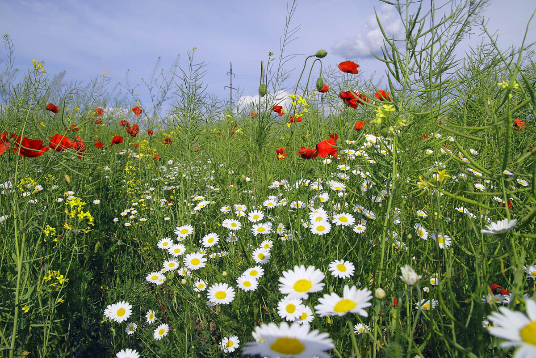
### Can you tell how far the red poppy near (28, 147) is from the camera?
Roughly 25.1 in

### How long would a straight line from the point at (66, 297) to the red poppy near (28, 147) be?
Roughly 14.8 in

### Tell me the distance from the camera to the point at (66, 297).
Roughly 31.5 in

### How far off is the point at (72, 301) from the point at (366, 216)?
Roughly 28.4 in

